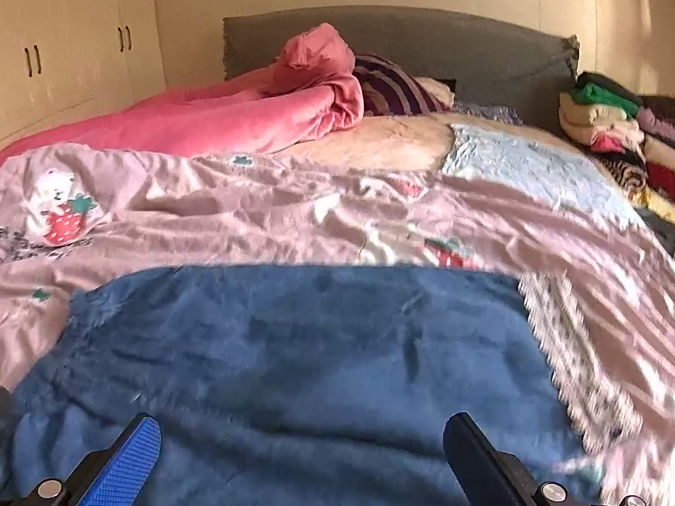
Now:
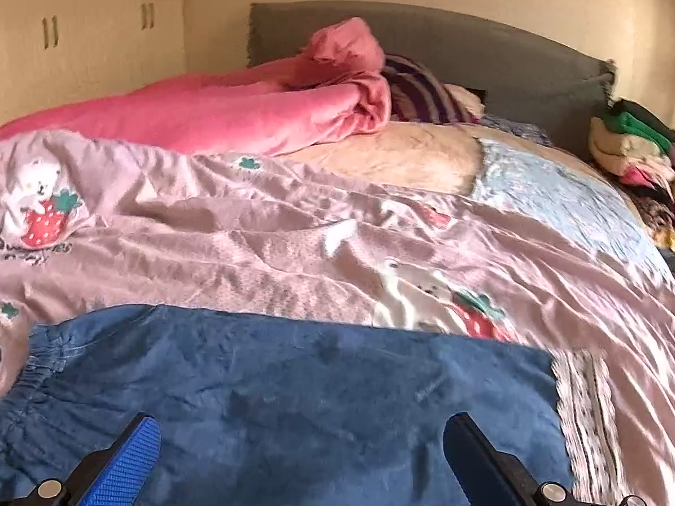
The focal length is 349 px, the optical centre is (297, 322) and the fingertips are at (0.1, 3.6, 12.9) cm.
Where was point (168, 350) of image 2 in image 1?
[196, 294]
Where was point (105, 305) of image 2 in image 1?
[136, 271]
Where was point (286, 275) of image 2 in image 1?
[285, 238]
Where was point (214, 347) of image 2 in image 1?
[234, 287]
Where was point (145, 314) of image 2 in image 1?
[172, 273]
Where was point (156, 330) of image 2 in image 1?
[184, 281]
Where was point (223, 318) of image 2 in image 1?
[239, 267]
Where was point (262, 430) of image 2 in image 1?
[278, 341]
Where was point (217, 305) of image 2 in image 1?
[231, 262]
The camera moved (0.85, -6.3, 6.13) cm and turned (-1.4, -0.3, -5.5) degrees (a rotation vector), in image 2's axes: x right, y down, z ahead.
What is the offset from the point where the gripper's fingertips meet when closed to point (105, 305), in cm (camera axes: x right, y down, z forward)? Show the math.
In image 1: (136, 271)
Lens distortion: too large to triangulate
Depth ≈ 30.0 cm
Right of the camera ≈ -18.5 cm
Down from the camera ≈ -1.6 cm
Offset = (right, down, depth) - fingertips = (-18.5, -1.6, 30.0) - (0.1, 3.6, 12.9) = (-18.6, -5.2, 17.1) cm
Would the fingertips close on that exact spot? no
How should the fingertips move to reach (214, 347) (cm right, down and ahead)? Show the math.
In image 1: (234, 287)
Lens distortion: small
Without the rotation = (234, 287) rotated by (1.4, 0.3, 5.5) degrees = (240, 273)
Disparity in y = 273 - 347 = -74 px
Pixels from centre = 273 - 322 = -49 px
Depth = (focal length · move down - pixels from centre · move ahead) / disparity = (349 · (-6.3) - (-49) · 6.13) / (-74) = (-2198.7 - (-300.37)) / (-74) = -1898.33 / (-74) = 25.7 cm
Right of the camera = (x - centre x) · depth / focal length = (214 - 297) · 25.7 / 349 = -6.1 cm
Down from the camera = (y - centre y) · depth / focal length = (347 - 322) · 25.7 / 349 = 1.8 cm
Offset = (right, down, depth) - fingertips = (-6.1, 1.8, 25.7) - (0.1, 3.6, 12.9) = (-6.2, -1.8, 12.8) cm
Would the fingertips close on that exact spot? no
